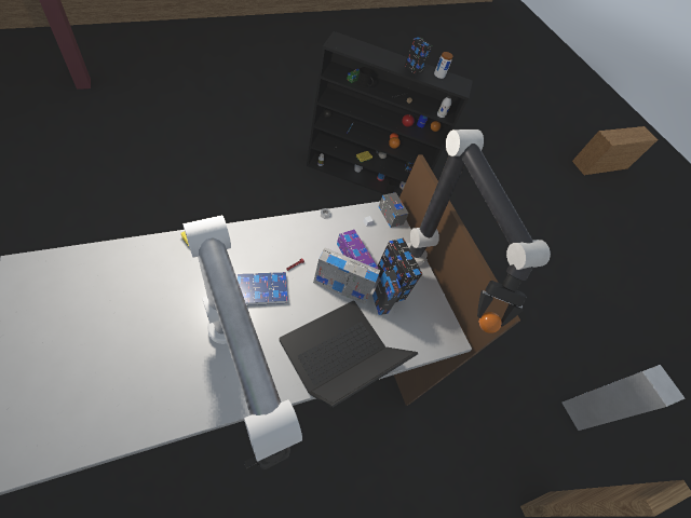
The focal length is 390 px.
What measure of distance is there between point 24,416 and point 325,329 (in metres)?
0.89

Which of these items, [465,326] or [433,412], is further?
[433,412]

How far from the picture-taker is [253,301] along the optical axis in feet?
4.51

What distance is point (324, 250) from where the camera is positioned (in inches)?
53.97

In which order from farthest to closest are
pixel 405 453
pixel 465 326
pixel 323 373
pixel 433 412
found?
pixel 433 412, pixel 405 453, pixel 465 326, pixel 323 373

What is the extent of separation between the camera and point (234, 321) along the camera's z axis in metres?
0.79

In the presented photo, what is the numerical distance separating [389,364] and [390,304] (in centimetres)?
25.4

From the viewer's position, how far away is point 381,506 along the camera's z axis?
6.225ft

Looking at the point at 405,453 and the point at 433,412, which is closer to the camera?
the point at 405,453

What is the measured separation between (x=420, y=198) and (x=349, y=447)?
131.0cm

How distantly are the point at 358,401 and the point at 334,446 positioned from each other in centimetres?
26.1

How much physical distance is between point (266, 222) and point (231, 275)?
0.78 metres

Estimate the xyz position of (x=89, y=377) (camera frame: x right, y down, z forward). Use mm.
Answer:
(-764, 352, 1171)

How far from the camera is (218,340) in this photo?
1.27 meters

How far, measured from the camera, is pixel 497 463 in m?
2.10

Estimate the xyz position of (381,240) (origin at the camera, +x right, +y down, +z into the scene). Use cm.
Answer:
(15.3, -8.0, 165.9)

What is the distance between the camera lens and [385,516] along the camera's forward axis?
1.88m

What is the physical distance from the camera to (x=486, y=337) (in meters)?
1.41

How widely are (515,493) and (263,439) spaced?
1918 mm

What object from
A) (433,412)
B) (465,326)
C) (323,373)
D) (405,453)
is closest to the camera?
(323,373)

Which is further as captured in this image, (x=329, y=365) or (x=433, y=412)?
(x=433, y=412)

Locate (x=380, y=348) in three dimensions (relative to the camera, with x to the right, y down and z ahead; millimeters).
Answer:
(123, 313, 1379)

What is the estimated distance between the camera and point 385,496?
192.3 cm
